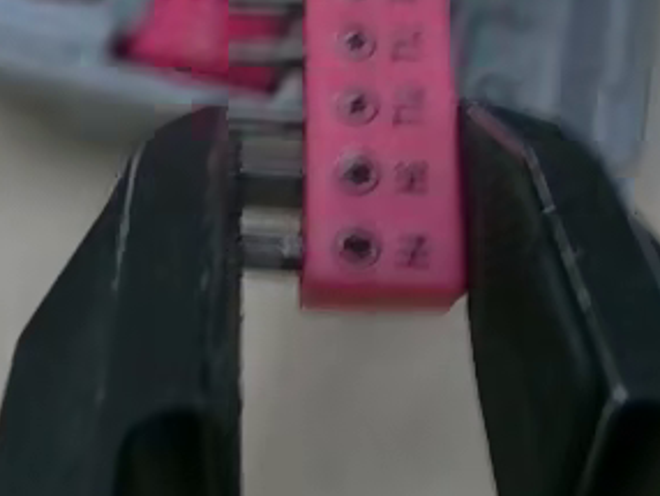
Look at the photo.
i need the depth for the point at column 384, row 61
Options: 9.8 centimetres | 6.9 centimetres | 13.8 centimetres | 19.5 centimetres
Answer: 9.8 centimetres
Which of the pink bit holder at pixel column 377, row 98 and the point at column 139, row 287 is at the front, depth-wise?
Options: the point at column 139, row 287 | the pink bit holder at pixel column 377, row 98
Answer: the point at column 139, row 287
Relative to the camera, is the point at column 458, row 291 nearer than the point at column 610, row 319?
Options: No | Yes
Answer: No
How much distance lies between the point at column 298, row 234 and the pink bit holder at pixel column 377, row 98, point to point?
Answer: 1.7 centimetres
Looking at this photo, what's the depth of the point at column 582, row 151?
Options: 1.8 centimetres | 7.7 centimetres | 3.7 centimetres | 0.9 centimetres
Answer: 7.7 centimetres
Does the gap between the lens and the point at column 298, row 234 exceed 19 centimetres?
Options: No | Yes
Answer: No
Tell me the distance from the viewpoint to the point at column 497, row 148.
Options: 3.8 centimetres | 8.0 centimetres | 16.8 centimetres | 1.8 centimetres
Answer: 8.0 centimetres
